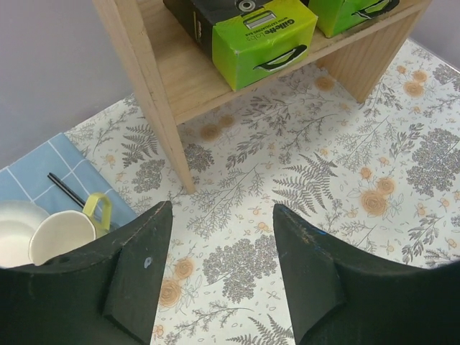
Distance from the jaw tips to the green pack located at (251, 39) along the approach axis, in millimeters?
about 192 mm
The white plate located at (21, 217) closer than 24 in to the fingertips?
yep
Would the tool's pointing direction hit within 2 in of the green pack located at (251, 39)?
yep
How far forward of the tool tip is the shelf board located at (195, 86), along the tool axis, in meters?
about 0.193 m
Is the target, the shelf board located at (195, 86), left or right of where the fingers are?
left
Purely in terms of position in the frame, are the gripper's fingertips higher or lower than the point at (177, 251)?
higher
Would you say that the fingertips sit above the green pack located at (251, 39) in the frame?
nope
